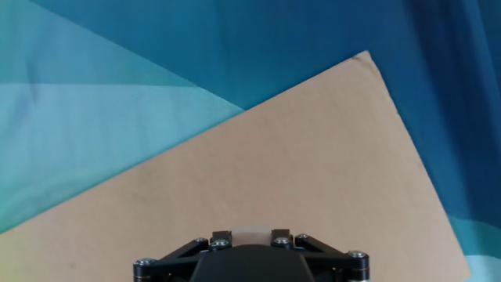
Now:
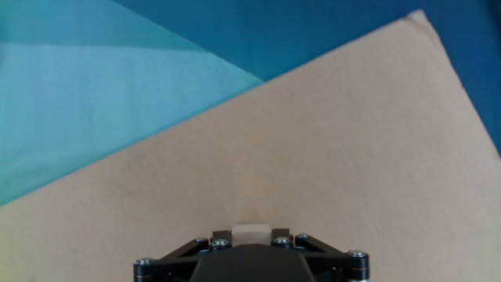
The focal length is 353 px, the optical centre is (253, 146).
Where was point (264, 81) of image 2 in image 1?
[244, 109]
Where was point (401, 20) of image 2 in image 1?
[350, 59]
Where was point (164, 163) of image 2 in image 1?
[168, 176]
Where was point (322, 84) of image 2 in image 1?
[289, 112]
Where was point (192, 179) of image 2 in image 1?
[190, 188]
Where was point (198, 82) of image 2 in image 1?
[192, 112]
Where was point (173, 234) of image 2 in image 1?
[177, 229]
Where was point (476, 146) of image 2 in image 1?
[406, 157]
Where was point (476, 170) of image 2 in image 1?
[406, 175]
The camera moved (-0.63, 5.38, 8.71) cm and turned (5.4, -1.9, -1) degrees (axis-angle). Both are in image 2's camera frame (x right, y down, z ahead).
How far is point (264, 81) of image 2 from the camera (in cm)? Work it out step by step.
Same point in image 1: (244, 109)
Lens distortion: small
Without the rotation = (244, 109) rotated by (-5.4, 1.9, 1) degrees = (256, 142)
Shift in y = 142 - 81 = 61 px
Pixels from centre = 142 - 146 = -4 px
Depth = (focal length * move down - pixels from centre * move ahead) / shift = (353 * 5.38 - (-4) * 8.71) / 61 = (1899.14 - (-34.84)) / 61 = 1933.98 / 61 = 31.7 cm
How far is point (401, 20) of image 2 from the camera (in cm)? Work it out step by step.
Same point in image 1: (350, 59)
Lens distortion: small
Without the rotation = (350, 59) rotated by (-5.4, 1.9, 1) degrees = (362, 95)
Shift in y = 95 - 20 = 75 px
Pixels from centre = 95 - 146 = -51 px
Depth = (focal length * move down - pixels from centre * move ahead) / shift = (353 * 5.38 - (-51) * 8.71) / 75 = (1899.14 - (-444.21)) / 75 = 2343.35 / 75 = 31.2 cm
